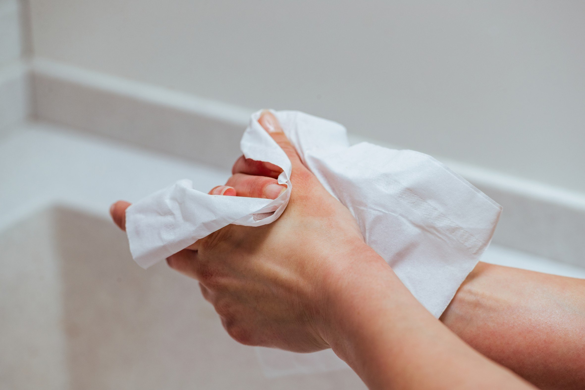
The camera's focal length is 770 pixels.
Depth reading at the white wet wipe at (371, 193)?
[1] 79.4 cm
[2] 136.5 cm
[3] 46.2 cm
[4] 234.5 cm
3
